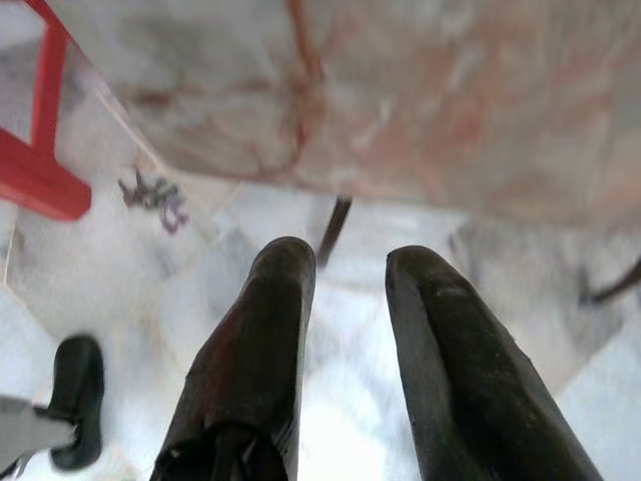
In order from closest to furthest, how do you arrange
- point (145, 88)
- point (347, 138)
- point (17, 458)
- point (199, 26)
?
point (199, 26)
point (145, 88)
point (347, 138)
point (17, 458)

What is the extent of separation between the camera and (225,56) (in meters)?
0.230

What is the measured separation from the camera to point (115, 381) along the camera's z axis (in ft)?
2.072

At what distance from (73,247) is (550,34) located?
70.4 centimetres

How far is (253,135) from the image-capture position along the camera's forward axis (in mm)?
324

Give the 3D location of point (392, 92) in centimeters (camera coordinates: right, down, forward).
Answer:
(4.5, -8.7, 24.7)

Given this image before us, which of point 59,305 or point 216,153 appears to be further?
point 59,305

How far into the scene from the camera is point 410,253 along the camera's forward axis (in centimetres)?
9.2

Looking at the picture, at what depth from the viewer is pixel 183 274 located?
26.12 inches

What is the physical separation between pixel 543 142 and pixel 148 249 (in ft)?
1.933

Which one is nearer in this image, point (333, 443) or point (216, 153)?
point (216, 153)

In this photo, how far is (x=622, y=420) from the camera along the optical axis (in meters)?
0.648

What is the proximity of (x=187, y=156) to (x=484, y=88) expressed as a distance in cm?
26.5

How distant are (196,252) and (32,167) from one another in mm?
253

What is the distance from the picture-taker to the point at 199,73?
248 mm

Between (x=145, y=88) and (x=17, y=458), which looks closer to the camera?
(x=145, y=88)

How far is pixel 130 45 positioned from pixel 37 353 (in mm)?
598

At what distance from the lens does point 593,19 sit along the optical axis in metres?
0.179

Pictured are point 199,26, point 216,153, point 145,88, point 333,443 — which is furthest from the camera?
point 333,443

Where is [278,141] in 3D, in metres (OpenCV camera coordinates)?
(-0.032, -0.076, 0.329)

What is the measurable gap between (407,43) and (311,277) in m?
0.161

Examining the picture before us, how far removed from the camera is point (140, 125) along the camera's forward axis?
32.8cm

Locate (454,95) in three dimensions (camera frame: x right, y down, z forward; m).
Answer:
(0.082, -0.084, 0.243)
